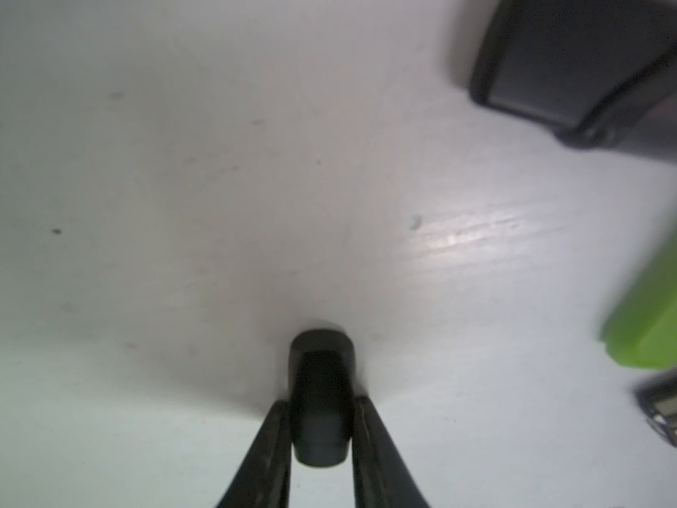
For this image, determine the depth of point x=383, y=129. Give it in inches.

2 in

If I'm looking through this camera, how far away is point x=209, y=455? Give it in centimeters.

10 cm

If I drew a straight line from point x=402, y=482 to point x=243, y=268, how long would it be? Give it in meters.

0.06 m

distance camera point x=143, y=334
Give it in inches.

3 in

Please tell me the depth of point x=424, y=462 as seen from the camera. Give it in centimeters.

11 cm

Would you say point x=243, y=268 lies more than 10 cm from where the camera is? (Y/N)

N

